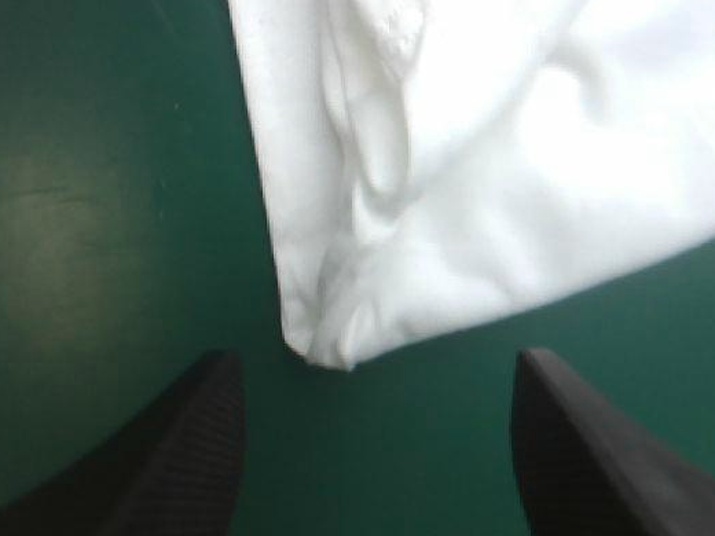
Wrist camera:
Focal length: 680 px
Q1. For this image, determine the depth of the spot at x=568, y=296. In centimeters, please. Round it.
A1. 17 cm

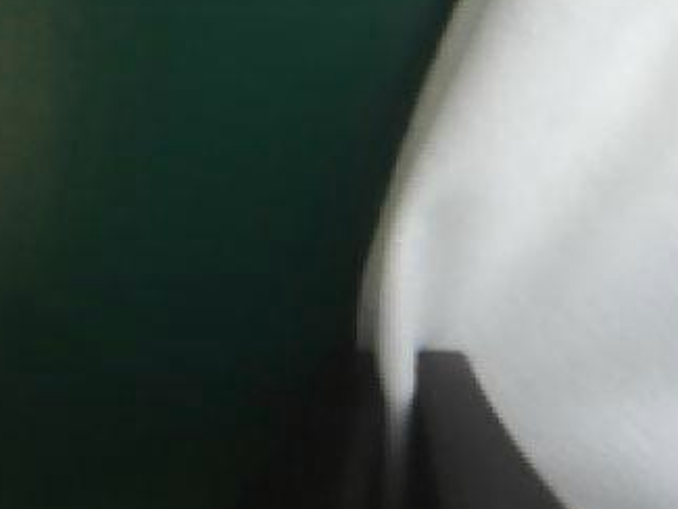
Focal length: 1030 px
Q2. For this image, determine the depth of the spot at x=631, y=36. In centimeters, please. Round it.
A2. 11 cm

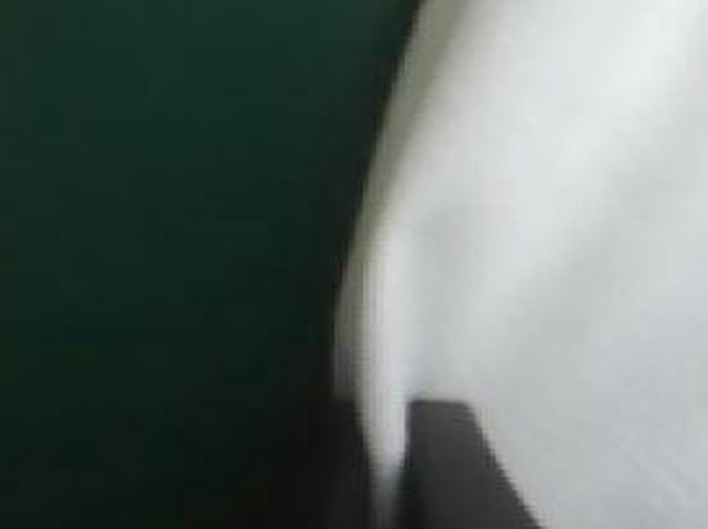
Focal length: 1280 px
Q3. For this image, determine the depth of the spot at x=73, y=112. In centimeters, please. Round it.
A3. 11 cm

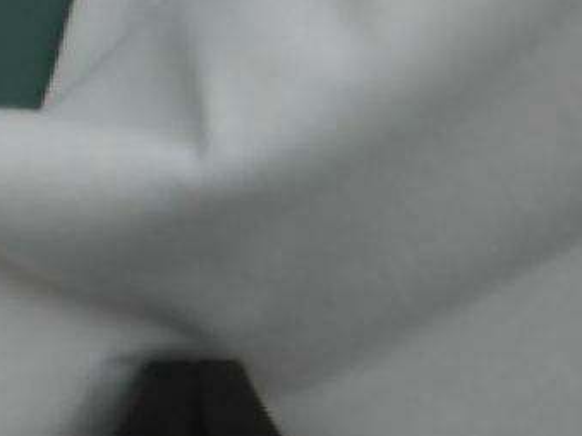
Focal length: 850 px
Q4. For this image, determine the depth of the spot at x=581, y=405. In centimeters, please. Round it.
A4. 14 cm

